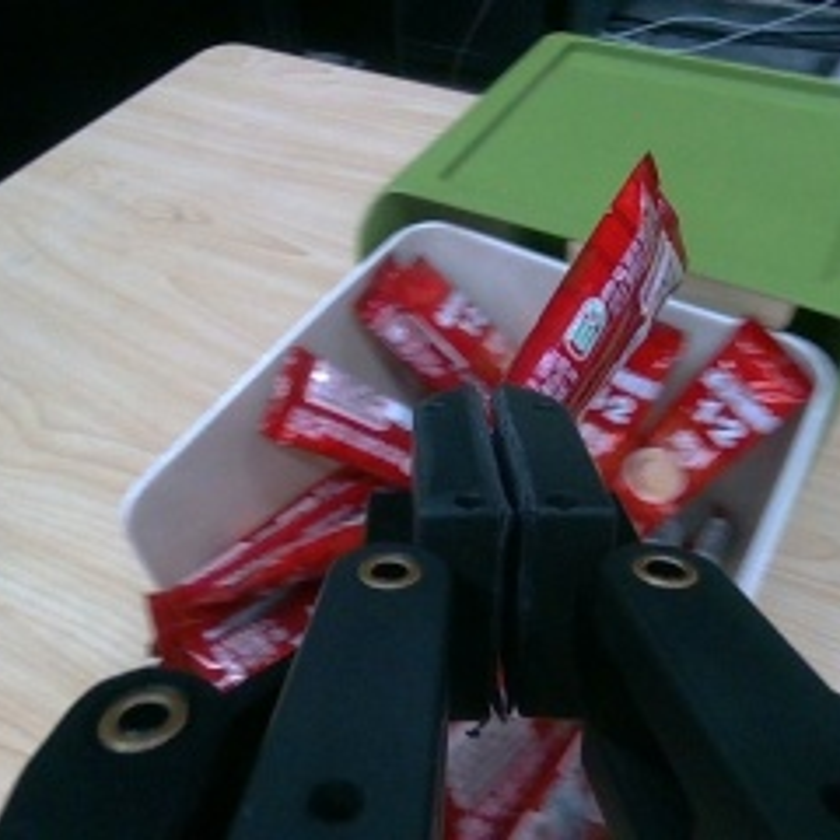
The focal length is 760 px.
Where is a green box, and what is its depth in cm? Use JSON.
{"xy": [782, 148], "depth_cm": 23.9}
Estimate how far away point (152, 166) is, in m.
0.500
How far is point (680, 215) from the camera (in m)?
0.220
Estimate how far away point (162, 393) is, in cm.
36.4
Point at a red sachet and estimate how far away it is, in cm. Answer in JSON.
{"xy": [747, 393], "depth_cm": 19.7}
